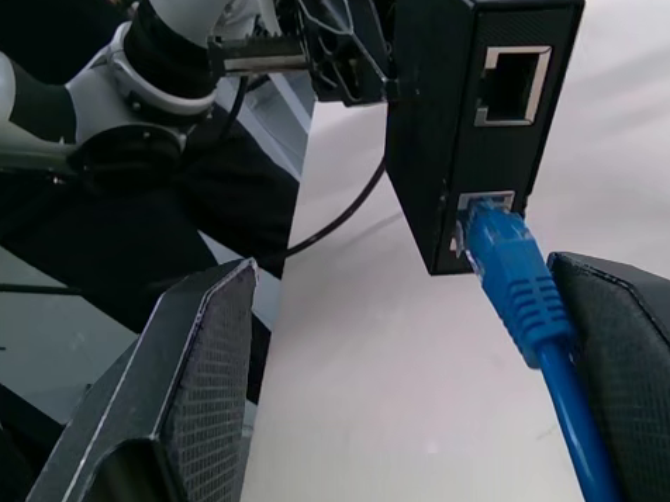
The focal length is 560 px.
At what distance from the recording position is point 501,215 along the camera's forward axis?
0.106m

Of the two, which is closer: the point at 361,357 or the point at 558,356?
the point at 558,356

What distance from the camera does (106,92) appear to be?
31.6 cm

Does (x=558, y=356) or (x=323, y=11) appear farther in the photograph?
(x=323, y=11)

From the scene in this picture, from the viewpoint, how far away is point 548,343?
0.085 metres

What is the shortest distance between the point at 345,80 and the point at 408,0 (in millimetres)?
34

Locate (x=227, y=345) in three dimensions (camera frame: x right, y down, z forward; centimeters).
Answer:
(-1.6, 1.4, 8.5)

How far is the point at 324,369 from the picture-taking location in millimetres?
284

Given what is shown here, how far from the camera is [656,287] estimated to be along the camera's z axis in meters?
0.074

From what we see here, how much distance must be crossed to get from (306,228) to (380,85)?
0.856 feet

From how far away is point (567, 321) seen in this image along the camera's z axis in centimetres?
8.6

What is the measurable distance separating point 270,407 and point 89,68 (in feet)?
0.709

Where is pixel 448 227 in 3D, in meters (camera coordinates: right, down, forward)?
(0.024, -0.005, 0.116)

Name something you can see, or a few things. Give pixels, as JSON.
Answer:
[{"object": "cable", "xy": [532, 305]}]

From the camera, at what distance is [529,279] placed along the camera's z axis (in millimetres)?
92

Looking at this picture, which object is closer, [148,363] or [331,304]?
[148,363]

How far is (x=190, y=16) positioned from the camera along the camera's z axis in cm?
27.4

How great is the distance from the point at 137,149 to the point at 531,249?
0.925 ft
